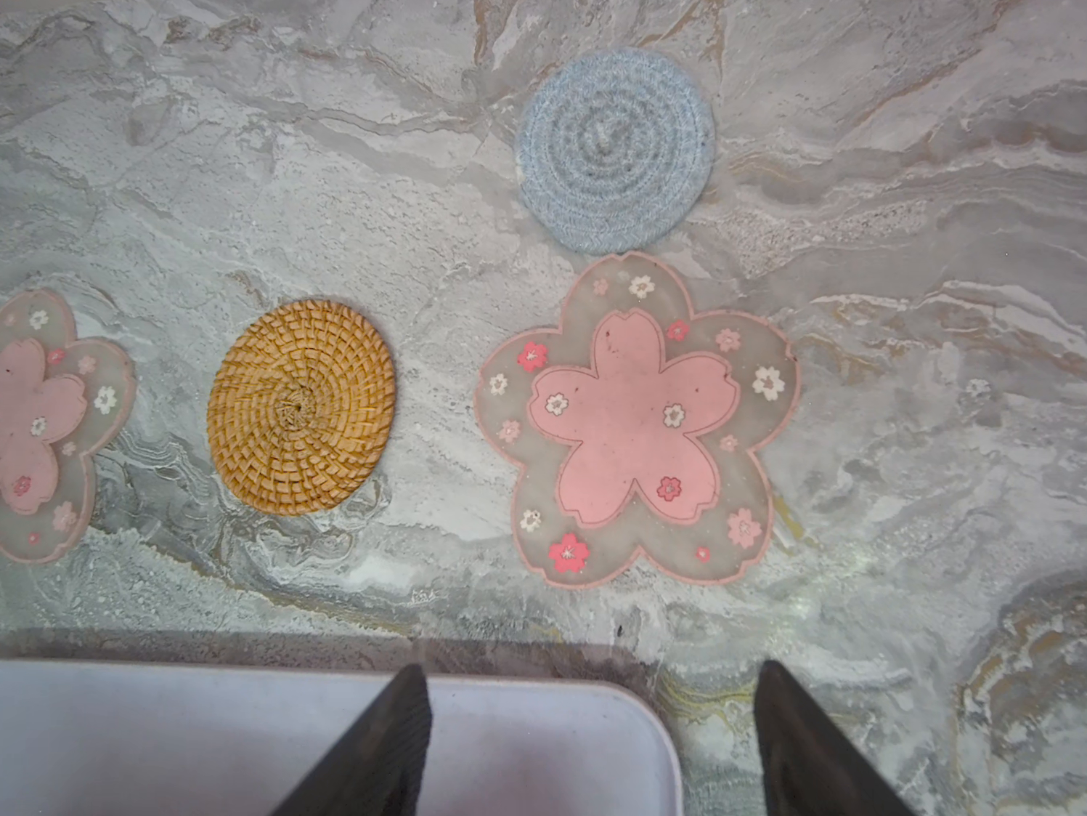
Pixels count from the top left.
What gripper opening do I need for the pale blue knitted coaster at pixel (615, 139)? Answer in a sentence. The pale blue knitted coaster at pixel (615, 139) is roughly 0.103 meters across.
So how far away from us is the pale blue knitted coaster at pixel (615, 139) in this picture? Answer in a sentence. By my estimate, the pale blue knitted coaster at pixel (615, 139) is 0.260 meters from the camera.
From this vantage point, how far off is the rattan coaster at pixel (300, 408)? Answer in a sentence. The image puts the rattan coaster at pixel (300, 408) at a depth of 0.259 meters.
